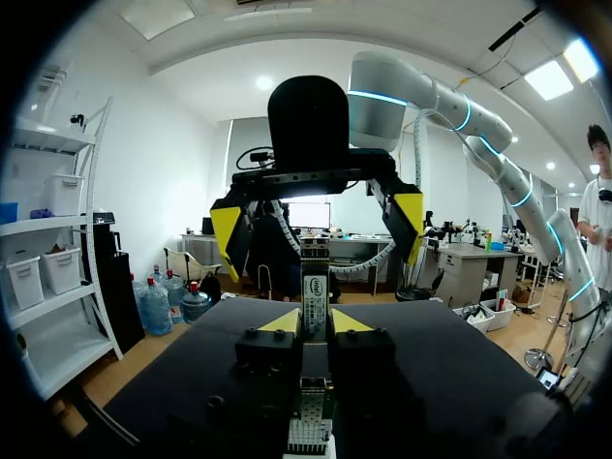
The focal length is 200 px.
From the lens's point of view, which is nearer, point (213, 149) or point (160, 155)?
point (160, 155)

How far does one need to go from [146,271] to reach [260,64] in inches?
97.91

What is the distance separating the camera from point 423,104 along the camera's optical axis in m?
0.253

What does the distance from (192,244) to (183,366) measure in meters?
2.891

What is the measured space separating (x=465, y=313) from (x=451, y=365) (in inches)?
66.30

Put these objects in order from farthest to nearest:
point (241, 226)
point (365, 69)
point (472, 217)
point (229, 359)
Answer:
point (472, 217), point (229, 359), point (365, 69), point (241, 226)

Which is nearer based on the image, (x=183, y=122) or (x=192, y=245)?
(x=183, y=122)

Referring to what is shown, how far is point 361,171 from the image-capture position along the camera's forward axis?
15.8 centimetres

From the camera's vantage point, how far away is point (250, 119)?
2945 millimetres

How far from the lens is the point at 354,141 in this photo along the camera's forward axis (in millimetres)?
309

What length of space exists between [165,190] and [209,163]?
1173 mm

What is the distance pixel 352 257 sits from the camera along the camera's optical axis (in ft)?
9.272

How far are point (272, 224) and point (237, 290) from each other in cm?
131.6

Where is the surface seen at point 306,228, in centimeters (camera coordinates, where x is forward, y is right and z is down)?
(285.4, 0.7, -2.0)

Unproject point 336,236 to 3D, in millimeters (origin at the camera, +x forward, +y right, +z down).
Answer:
(2591, 390, 93)

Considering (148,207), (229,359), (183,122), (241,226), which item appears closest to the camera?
(241,226)

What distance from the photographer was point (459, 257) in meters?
1.428

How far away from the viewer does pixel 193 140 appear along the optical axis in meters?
2.440

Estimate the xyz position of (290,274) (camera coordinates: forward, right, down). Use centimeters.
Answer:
(177.7, -14.3, 39.9)

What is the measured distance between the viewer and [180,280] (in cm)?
165.7

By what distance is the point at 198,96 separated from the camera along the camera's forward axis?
2.006m

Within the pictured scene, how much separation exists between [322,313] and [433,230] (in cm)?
214.9

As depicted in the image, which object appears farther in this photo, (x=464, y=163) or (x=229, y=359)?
(x=464, y=163)
